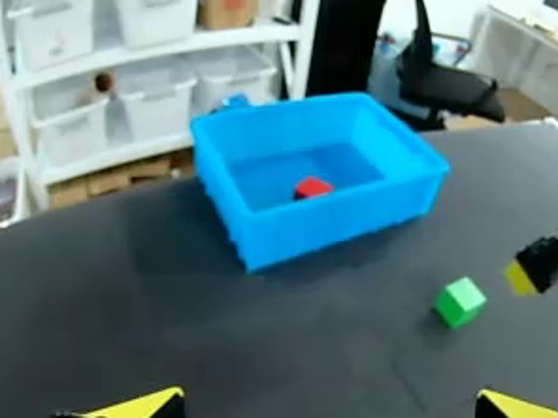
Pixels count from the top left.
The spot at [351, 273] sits 14.2 in from the camera.
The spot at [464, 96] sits 55.8 in from the camera.
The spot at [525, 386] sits 10.8 in from the camera.
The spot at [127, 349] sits 11.3 in from the camera.
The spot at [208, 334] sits 12.0 in from the camera.
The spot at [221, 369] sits 11.1 in from the camera.
